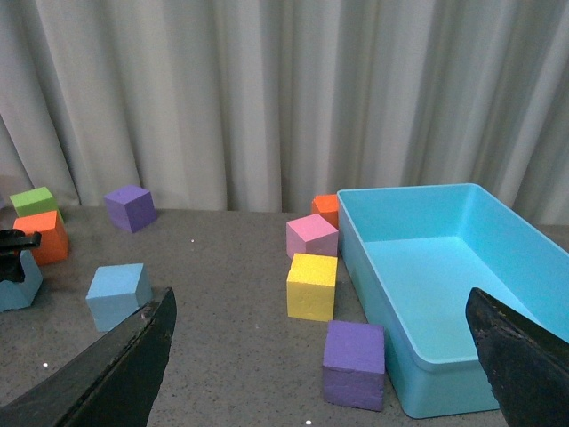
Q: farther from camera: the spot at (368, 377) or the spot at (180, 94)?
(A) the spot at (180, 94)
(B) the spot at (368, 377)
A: A
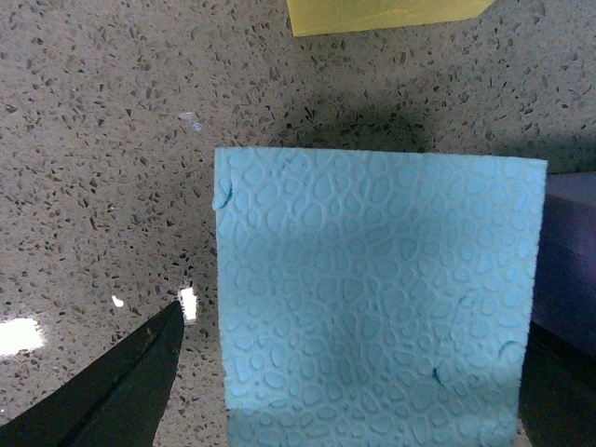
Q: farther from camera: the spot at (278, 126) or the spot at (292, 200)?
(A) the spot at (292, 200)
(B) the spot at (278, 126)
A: B
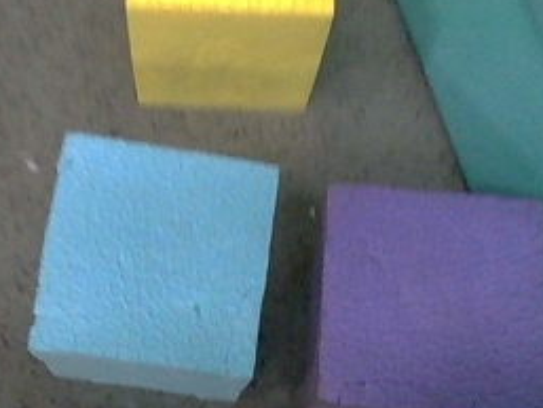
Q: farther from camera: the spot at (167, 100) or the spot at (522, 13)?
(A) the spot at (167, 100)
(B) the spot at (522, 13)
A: A
